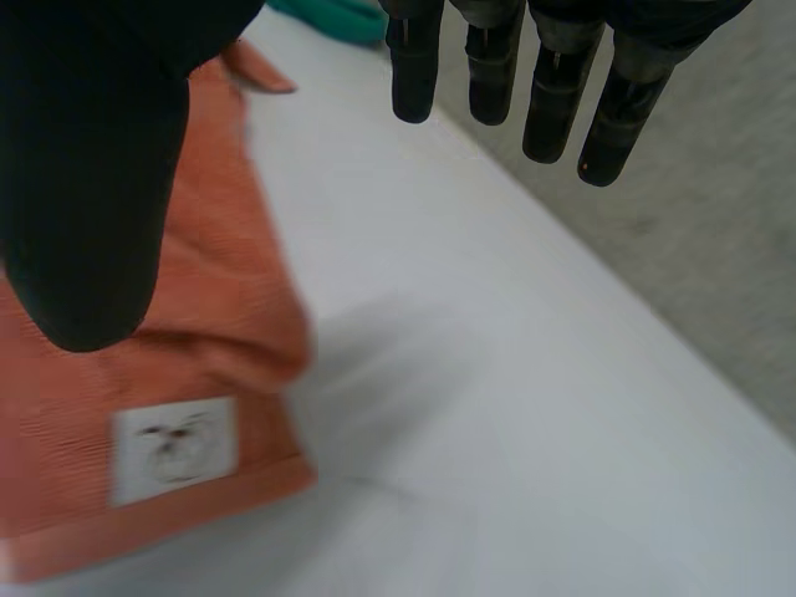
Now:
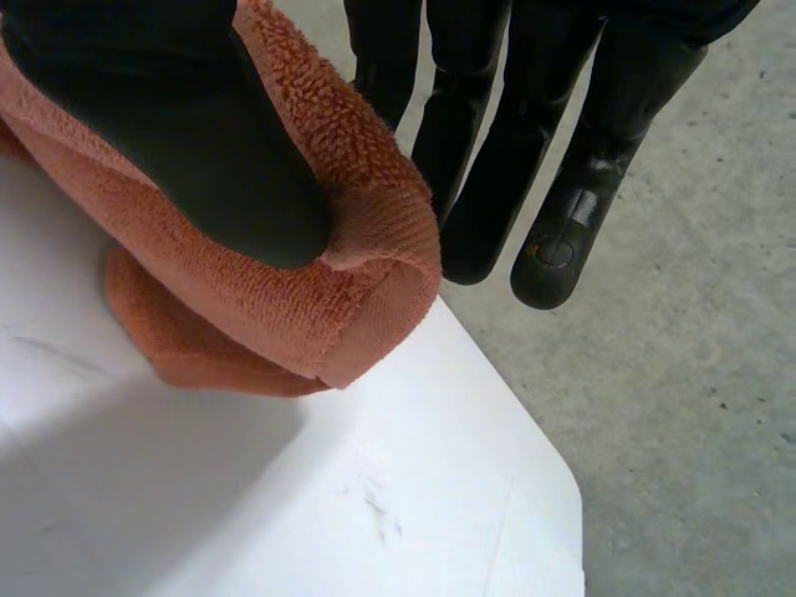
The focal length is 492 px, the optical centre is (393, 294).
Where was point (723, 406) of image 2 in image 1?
out of view
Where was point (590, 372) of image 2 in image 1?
out of view
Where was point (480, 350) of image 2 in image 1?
[725, 381]
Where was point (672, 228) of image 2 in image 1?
out of view
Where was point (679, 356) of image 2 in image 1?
out of view
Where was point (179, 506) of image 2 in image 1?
out of view
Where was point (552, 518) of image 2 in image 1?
out of view
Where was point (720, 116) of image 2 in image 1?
out of view
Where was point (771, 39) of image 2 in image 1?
out of view
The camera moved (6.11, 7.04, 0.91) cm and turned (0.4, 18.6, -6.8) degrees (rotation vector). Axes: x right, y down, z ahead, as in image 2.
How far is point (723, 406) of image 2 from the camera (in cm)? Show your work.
Match in image 1: out of view, so can't triangulate
Depth by eye ≈ 60.3 cm
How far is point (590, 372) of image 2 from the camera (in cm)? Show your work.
Match in image 1: out of view, so can't triangulate
Depth by eye ≈ 65.2 cm
